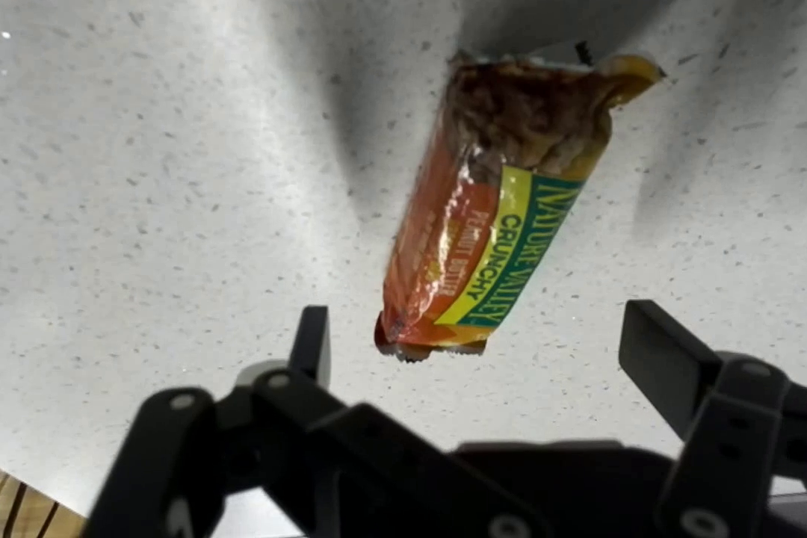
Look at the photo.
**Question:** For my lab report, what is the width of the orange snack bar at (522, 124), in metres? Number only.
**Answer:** 0.042

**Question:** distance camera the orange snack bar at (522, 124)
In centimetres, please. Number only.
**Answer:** 13.2

